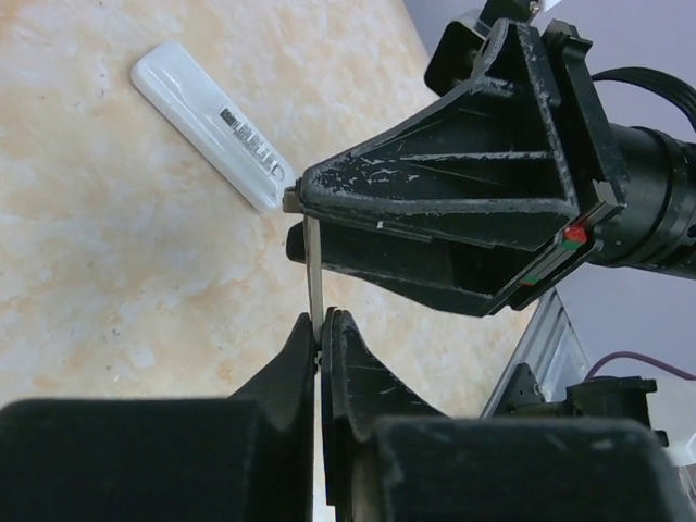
Question: Tell me whether the spot at pixel 136,263 is closer to the camera than the spot at pixel 444,389. Yes or no?
Answer: Yes

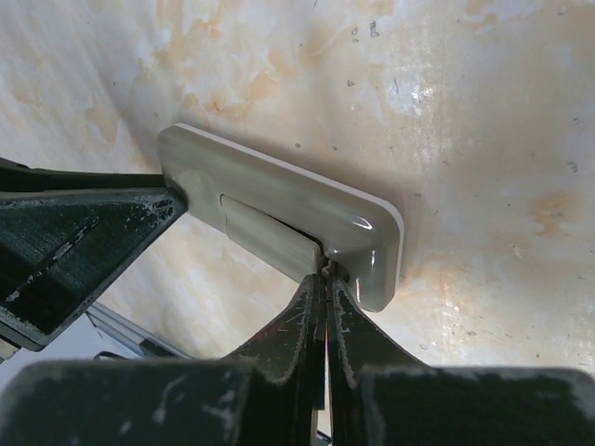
Question: Tell me whether the spot at pixel 33,216 is closer to the camera than the spot at pixel 550,289. Yes or no?
Answer: No

